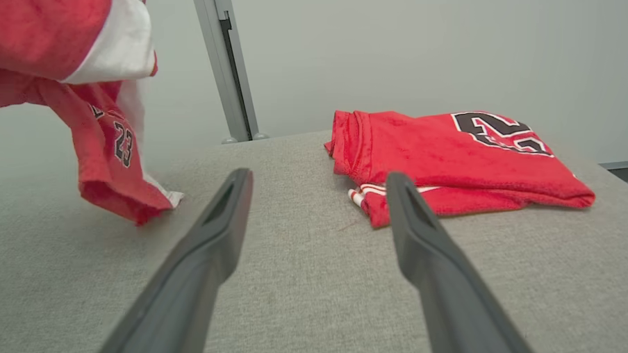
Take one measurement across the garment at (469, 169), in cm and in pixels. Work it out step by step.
True size ≈ 20.5 cm
Opposite edges: (334, 169), (567, 169)
Apparent size = 567 − 334 = 233 px
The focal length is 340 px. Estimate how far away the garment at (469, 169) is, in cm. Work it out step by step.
Distance from the camera = focal length × true size ÷ apparent size = 340 × 20.5 ÷ 233 = 29.9 cm
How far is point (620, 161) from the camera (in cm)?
82.1
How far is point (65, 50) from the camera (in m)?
0.186
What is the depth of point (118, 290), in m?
0.242
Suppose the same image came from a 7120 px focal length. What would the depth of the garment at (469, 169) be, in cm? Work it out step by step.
Distance from the camera = focal length × true size ÷ apparent size = 7120 × 20.5 ÷ 233 = 626.4 cm
